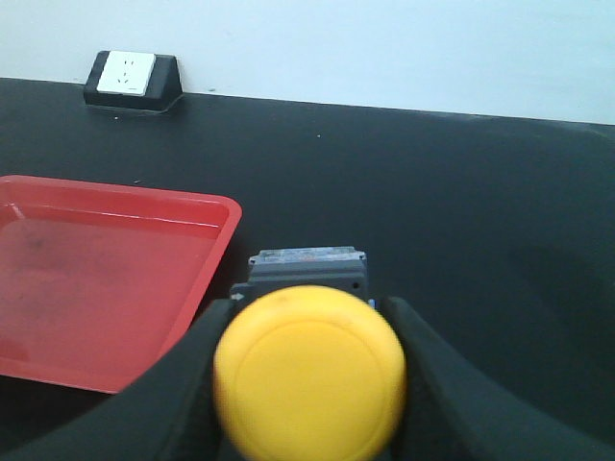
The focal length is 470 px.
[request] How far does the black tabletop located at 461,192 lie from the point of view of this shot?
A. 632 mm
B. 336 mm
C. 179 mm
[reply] A. 632 mm
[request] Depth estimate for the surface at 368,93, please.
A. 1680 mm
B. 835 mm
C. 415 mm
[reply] B. 835 mm
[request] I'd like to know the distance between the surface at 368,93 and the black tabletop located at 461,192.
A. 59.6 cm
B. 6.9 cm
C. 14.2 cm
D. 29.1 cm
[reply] D. 29.1 cm
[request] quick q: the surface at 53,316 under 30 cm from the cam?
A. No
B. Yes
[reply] A. No
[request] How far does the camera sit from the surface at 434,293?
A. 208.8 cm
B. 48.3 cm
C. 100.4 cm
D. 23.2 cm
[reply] B. 48.3 cm
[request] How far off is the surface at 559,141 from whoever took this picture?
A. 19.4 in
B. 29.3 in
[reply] B. 29.3 in
